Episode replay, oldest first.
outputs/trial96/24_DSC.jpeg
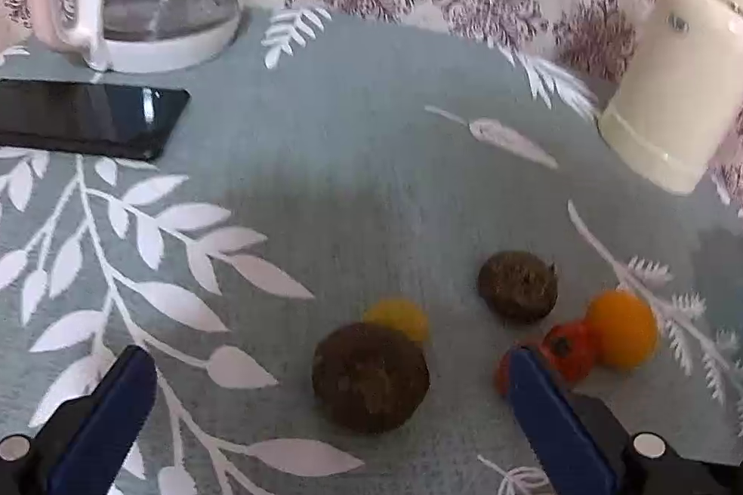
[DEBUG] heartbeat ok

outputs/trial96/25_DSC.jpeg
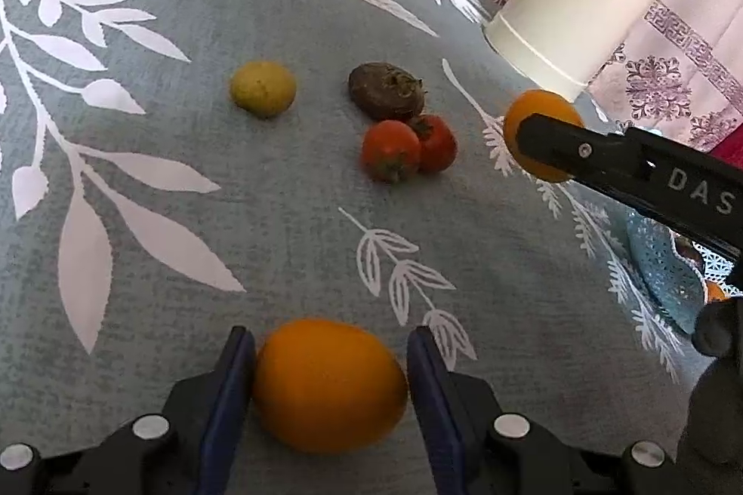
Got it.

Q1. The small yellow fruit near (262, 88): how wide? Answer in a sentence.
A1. I'd put it at 2.9 centimeters.

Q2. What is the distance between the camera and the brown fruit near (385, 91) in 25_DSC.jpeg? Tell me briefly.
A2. Maybe 23.2 centimeters.

